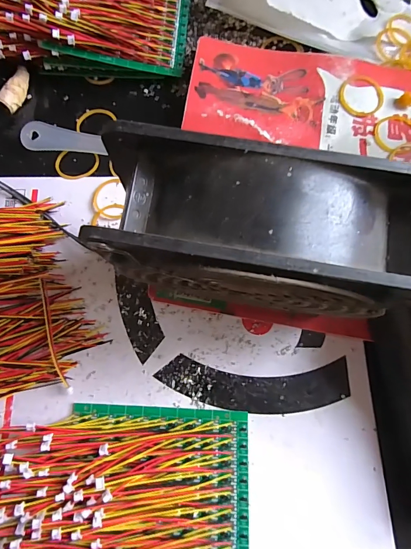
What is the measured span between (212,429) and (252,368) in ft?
0.137

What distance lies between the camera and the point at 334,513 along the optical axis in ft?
0.655

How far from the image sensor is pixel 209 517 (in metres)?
0.191

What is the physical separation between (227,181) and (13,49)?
0.227 metres

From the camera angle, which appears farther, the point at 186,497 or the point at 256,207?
the point at 186,497

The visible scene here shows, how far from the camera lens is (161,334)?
0.213m

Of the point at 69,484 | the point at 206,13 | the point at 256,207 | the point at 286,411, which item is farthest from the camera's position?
the point at 206,13

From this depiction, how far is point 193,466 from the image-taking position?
196 mm

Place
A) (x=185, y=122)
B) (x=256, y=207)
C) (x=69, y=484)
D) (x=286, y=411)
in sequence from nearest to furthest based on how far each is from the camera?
1. (x=256, y=207)
2. (x=69, y=484)
3. (x=286, y=411)
4. (x=185, y=122)

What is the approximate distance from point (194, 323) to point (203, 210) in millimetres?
119

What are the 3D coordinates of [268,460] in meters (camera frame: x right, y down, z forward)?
(0.035, 0.104, 0.203)

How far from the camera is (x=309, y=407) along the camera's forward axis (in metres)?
0.211

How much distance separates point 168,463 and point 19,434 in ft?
0.271

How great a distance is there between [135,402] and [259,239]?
142 mm

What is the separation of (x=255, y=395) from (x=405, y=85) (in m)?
0.237

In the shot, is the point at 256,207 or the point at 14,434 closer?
the point at 256,207

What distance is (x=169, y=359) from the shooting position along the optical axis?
0.210 metres

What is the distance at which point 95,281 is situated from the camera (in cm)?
21.7

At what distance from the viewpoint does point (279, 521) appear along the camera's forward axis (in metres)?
0.197

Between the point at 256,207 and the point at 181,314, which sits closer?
the point at 256,207

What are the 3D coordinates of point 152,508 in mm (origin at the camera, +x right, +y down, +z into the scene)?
(-29, 125, 189)

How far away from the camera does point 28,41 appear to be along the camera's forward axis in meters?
0.227

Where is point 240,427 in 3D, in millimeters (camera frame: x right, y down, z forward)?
(19, 86, 201)
